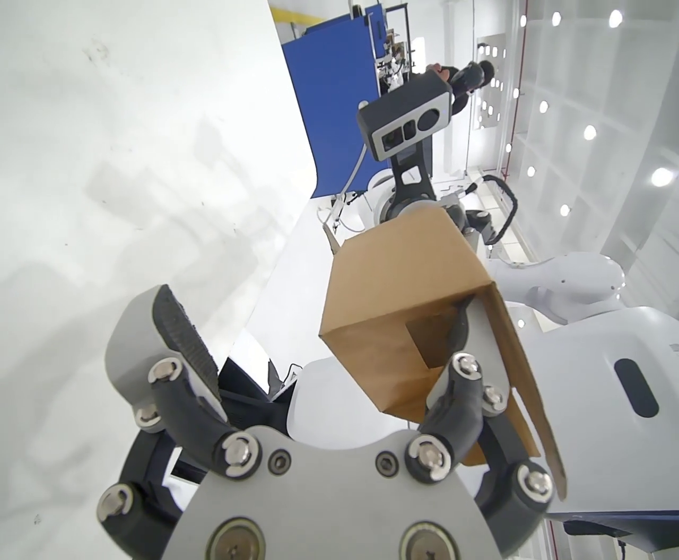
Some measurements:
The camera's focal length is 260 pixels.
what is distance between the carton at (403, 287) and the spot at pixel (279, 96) 18.8 in
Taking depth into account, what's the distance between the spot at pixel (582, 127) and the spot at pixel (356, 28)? 247.4 in
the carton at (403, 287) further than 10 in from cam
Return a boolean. false
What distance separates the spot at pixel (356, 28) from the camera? 31.1 in
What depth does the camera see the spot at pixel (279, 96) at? 17.5 in
